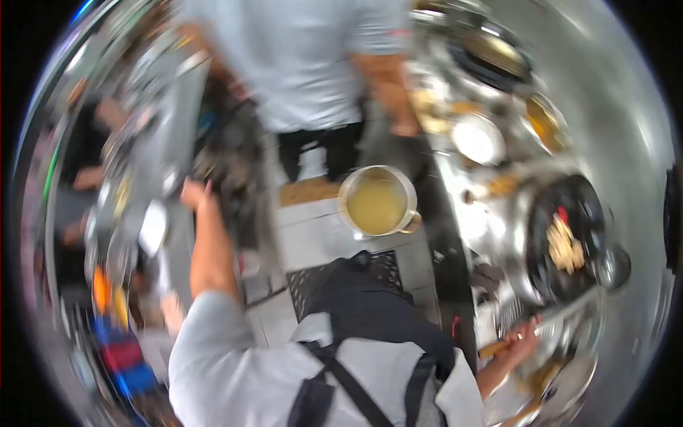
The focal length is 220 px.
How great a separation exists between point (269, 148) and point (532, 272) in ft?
5.081

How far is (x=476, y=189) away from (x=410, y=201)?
0.256 meters

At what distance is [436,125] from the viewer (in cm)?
59.9

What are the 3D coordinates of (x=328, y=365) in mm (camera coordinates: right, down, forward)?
(-19, 150, 187)

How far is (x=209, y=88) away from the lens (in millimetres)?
912

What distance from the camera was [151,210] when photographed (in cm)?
55.0

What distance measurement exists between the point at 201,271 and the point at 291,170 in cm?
109.0

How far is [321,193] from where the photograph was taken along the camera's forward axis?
59.09 inches

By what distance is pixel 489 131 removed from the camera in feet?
1.779

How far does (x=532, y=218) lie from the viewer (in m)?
0.516

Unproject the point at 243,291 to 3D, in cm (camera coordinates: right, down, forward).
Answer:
(-48.6, 34.1, 90.7)

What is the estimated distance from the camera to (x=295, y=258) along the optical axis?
4.629 ft

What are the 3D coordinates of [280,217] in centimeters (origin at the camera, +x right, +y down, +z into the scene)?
(-43.5, -0.4, 139.7)

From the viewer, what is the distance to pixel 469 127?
1.790ft

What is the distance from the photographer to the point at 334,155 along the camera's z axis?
4.228ft

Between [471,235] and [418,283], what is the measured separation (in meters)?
0.783

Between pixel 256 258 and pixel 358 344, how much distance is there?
1.078m

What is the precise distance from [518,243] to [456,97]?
607 mm
